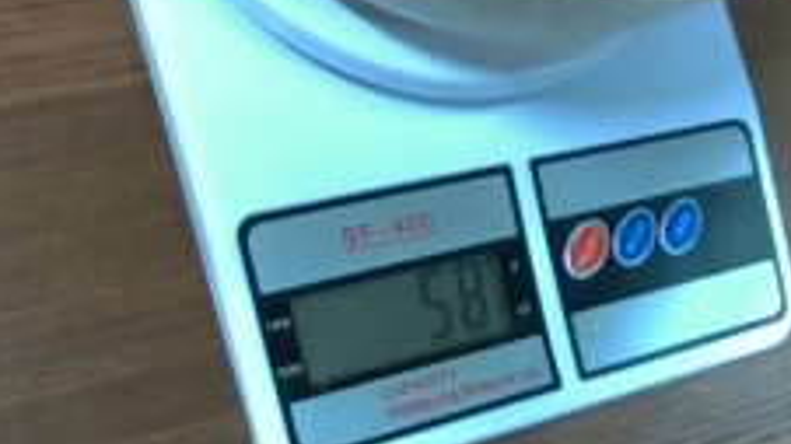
Width-wise, the display seen at <414, 316> comes in at 2.1 cm.
Along its longest axis, the display seen at <414, 316> measures 5.1 cm.
From the viewpoint of this photo, the display seen at <414, 316> is 26.0 cm away.
